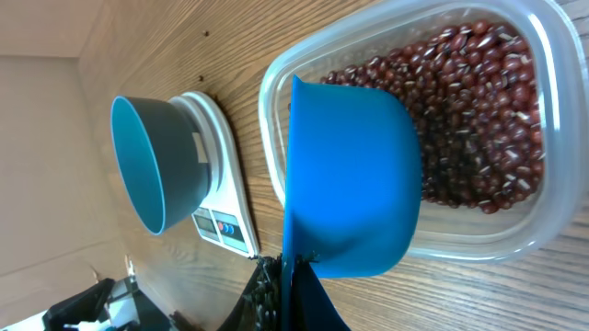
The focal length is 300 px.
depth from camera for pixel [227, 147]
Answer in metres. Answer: 0.349 metres
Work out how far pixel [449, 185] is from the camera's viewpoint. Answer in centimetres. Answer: 15.9 centimetres
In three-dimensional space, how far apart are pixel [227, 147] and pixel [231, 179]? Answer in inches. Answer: 1.5 inches
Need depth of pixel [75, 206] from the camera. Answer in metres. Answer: 0.962 metres
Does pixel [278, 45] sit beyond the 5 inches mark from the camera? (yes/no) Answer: yes
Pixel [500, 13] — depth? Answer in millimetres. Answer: 109 millimetres
